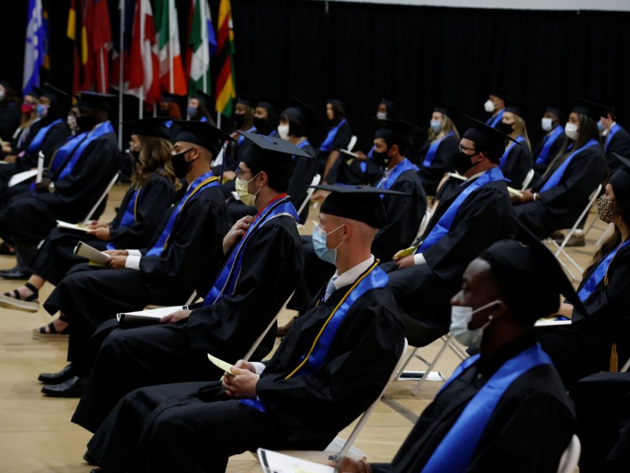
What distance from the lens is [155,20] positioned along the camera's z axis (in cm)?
1416

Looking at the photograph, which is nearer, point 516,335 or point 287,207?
point 516,335

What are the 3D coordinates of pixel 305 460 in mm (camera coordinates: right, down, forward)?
(-32, 748, 2876)

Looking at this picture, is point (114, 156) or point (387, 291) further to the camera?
point (114, 156)

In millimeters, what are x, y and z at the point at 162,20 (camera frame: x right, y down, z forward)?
(-2474, -3506, 14008)

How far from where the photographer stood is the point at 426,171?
36.9 feet

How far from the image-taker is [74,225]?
6.11m

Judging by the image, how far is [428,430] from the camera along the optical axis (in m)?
2.45

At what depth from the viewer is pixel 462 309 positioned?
2.39m

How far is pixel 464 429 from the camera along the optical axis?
7.49 ft

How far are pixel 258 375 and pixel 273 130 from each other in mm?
9427

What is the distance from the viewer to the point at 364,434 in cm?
468

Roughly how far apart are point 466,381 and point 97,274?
10.8ft

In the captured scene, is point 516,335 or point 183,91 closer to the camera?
point 516,335

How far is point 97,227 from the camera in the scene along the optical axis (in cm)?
637

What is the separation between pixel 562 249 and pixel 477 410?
640 cm

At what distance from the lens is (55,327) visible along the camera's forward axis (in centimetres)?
638

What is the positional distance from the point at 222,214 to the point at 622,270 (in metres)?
2.25

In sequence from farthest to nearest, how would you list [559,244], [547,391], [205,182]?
[559,244] → [205,182] → [547,391]

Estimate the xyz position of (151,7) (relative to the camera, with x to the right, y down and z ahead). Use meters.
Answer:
(-2.72, -3.81, 14.35)

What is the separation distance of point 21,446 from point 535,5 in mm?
13903

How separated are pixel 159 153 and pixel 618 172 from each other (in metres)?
3.27

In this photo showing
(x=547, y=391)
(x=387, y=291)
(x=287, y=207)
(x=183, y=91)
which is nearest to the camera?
(x=547, y=391)
